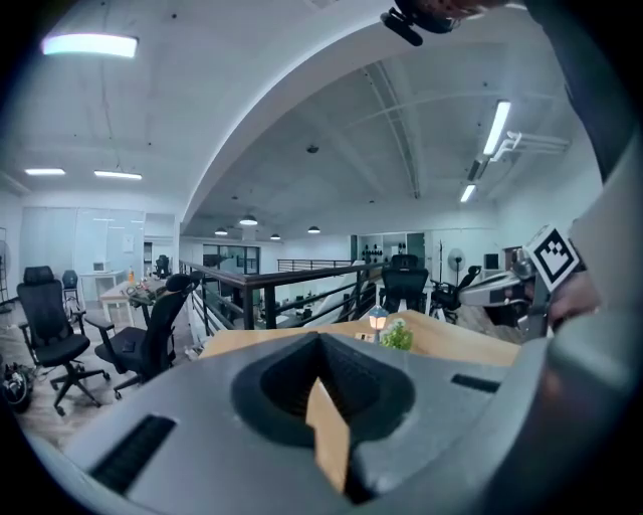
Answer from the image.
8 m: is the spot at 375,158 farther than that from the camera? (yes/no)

No

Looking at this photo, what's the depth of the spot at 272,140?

2.62 m

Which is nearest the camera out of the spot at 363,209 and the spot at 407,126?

The spot at 407,126

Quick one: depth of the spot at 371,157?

3.25 m

